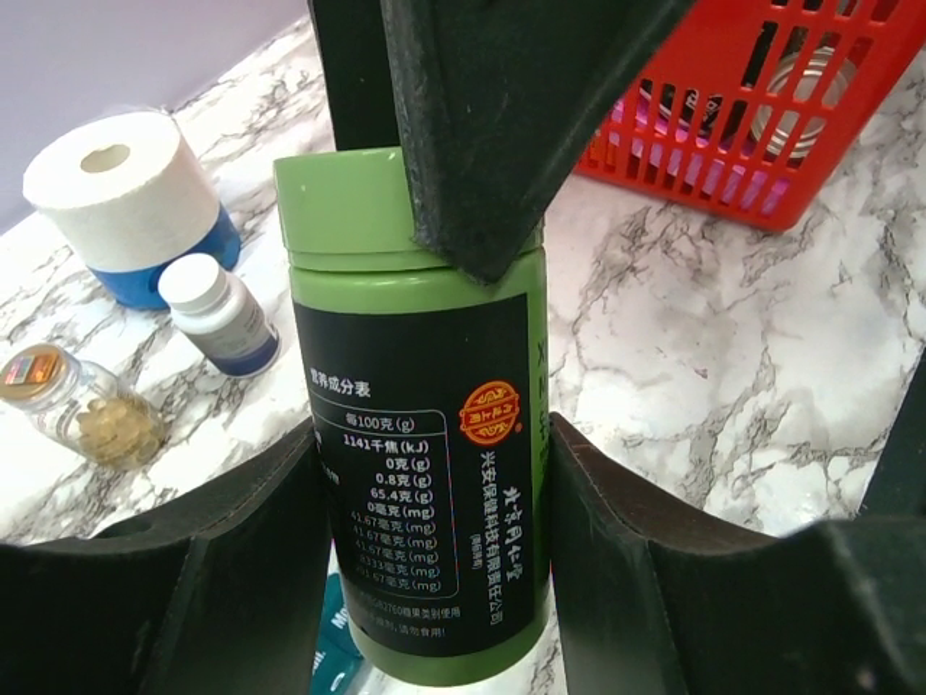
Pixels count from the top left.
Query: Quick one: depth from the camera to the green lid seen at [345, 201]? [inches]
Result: 3.4 in
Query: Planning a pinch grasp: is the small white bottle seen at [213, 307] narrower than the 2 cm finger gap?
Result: no
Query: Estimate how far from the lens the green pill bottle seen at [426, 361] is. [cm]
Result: 9.2 cm
